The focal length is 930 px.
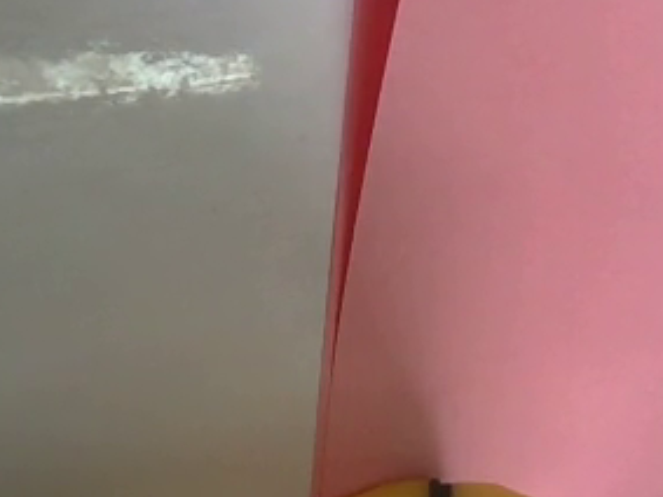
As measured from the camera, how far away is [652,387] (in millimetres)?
119

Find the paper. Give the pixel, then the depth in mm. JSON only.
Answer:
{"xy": [617, 113], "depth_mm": 101}

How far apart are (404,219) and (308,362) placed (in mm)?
16

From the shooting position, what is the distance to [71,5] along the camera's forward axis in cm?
6.2

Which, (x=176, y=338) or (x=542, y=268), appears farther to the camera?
(x=542, y=268)

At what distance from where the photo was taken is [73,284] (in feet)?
0.221

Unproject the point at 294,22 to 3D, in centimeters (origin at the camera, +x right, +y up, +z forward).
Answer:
(-0.3, 1.8, 7.3)

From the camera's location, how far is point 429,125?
85 mm

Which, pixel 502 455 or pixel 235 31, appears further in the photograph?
pixel 502 455

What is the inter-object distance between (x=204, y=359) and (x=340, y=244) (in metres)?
0.015

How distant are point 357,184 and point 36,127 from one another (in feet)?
0.093

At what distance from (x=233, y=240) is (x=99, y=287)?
1.1 cm

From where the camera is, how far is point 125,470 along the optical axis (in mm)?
74

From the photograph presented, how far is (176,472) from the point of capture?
0.077 m

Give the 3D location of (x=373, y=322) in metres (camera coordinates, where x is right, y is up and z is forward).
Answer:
(0.004, -0.007, 0.086)

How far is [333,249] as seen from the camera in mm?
81

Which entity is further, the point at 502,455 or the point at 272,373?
the point at 502,455

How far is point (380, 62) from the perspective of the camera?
7.9cm
